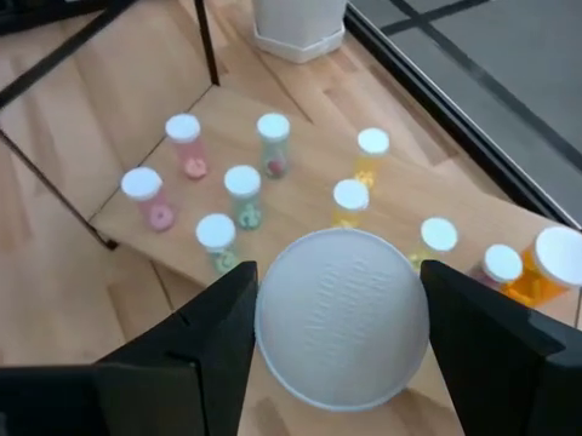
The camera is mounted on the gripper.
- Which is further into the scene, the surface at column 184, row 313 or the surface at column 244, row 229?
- The surface at column 244, row 229
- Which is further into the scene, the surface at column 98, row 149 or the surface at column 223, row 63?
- The surface at column 223, row 63
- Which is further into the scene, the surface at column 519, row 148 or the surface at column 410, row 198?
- The surface at column 519, row 148
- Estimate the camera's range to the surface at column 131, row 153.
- Approx. 43.9 centimeters
